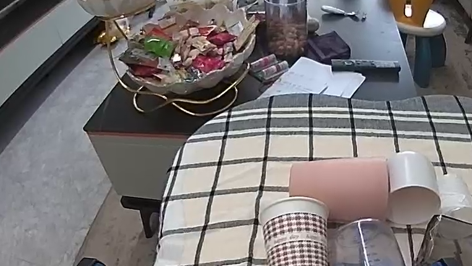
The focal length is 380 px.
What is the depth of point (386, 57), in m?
0.868
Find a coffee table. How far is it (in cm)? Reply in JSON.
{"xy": [372, 30], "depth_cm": 99.0}
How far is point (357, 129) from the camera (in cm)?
54.6
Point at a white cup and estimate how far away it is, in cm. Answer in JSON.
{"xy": [415, 188], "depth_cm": 38.2}
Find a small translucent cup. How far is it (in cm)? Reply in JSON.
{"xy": [458, 198], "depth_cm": 38.6}
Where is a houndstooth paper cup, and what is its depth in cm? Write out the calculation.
Pixel: (296, 252)
Endpoints: (265, 252), (327, 251)
Size in pixels = √((327 - 265)² + (252 - 251)²) = 62 px
Physical size ≈ 6.0 cm
Depth = focal length × physical size / size in pixels = 380 × 6.0 / 62 = 36.8 cm
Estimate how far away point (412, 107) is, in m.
0.574
